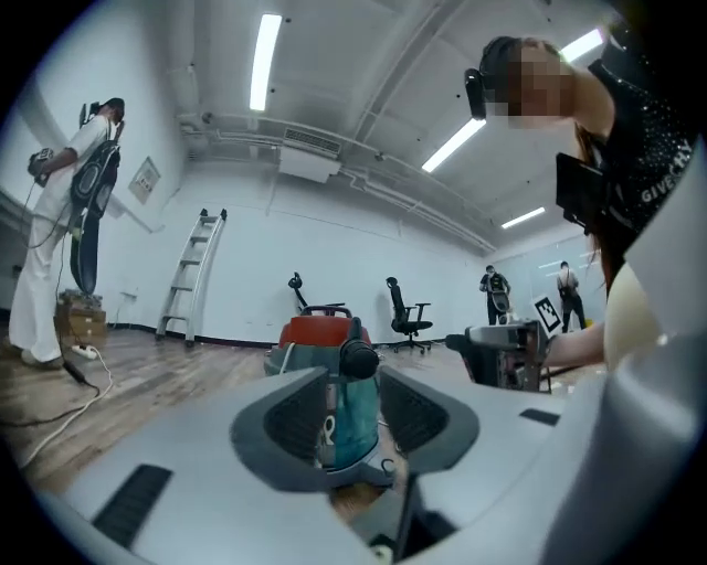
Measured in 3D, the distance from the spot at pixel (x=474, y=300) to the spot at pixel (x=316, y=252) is 4.62 meters.
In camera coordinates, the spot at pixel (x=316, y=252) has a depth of 2.71 meters.
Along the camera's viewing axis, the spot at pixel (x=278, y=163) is 2.57 meters out.
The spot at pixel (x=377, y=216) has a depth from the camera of 3.39 meters.
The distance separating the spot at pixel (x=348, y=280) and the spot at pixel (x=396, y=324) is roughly 1.08 meters.
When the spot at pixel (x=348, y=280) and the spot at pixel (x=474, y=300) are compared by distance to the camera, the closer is the spot at pixel (x=348, y=280).
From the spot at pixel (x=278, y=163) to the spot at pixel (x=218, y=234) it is 1.70 meters.
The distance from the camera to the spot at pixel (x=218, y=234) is 2.09 meters.
